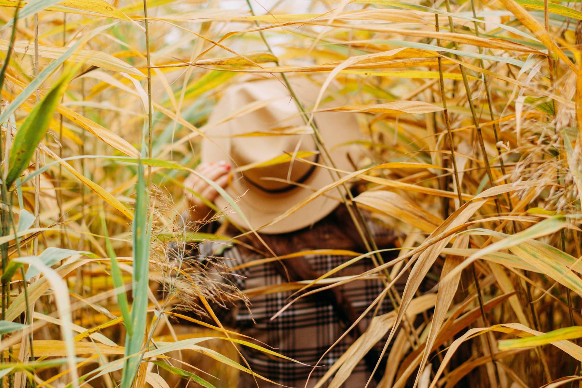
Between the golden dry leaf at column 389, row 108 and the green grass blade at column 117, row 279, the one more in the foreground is the green grass blade.
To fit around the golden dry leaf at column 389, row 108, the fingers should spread 1.9 centimetres.
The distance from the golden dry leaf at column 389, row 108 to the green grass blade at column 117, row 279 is 54.3 centimetres.
